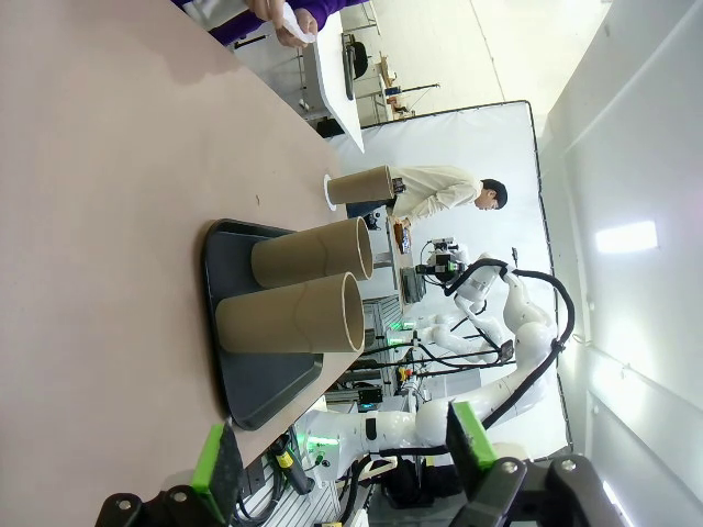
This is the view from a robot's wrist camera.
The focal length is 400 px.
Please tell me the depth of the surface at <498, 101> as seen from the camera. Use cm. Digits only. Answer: 356.1
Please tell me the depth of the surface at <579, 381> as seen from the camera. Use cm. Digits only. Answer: 344.2
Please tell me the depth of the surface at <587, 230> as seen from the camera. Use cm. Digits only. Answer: 325.9
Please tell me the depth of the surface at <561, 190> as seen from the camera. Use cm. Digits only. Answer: 360.0
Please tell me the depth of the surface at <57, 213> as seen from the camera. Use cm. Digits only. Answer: 24.0
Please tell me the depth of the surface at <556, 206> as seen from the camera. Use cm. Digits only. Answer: 363.5
